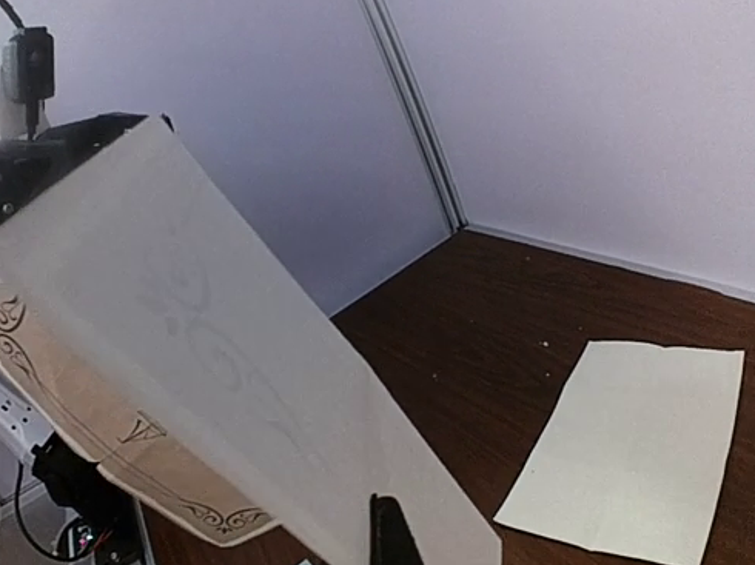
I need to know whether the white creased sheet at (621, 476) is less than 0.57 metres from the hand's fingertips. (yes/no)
Yes.
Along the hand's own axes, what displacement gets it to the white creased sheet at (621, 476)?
Right 0.229 metres, down 0.259 metres and forward 0.214 metres.
